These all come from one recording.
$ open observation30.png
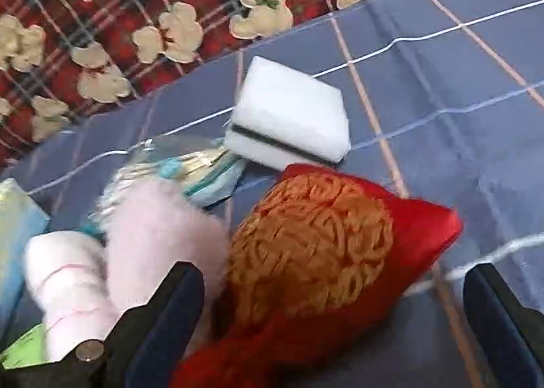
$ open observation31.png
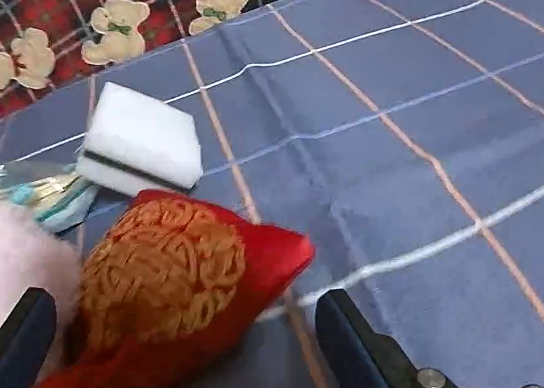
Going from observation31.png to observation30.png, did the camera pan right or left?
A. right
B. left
B. left
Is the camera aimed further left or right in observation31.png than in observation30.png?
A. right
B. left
A. right
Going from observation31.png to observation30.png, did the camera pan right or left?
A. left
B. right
A. left
